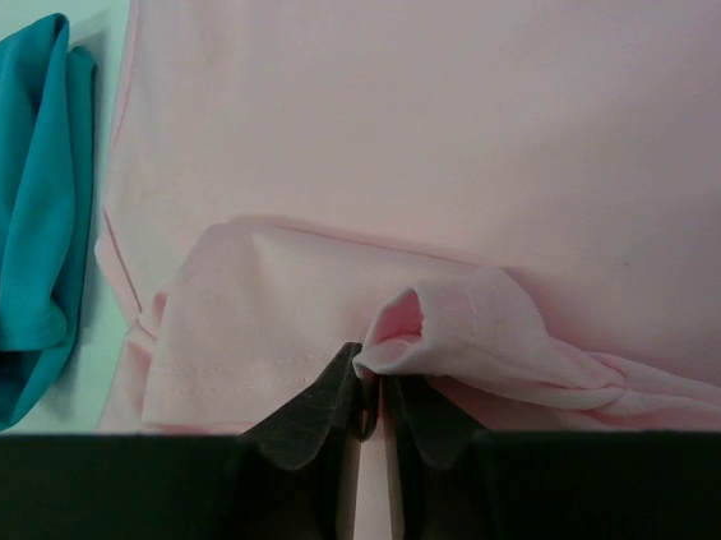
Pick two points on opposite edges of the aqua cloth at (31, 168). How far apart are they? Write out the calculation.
Actual size ≈ 19.0 cm
Opposite edges: (31, 24), (31, 407)
Size in pixels = 407 - 24 = 383 px
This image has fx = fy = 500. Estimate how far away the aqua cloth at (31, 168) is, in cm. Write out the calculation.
Distance = focal length * actual size / size in pixels = 500 * 19.0 / 383 = 24.8 cm
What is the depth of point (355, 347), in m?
0.139
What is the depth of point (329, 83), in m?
0.167
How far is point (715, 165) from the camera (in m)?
0.108
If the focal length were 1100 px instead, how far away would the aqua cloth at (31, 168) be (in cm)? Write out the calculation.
Distance = focal length * actual size / size in pixels = 1100 * 19.0 / 383 = 54.6 cm
